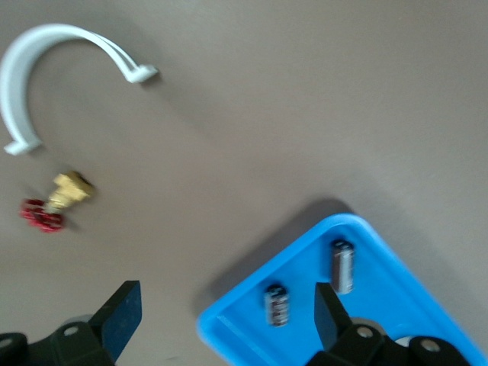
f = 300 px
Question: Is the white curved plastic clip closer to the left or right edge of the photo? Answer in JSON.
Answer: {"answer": "left"}

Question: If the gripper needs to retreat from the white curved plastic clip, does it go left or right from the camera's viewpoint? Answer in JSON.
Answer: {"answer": "right"}

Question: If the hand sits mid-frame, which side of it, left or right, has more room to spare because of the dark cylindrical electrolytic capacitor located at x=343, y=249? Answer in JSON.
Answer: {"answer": "left"}

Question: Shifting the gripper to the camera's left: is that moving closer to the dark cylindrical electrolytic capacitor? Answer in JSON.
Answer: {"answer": "no"}

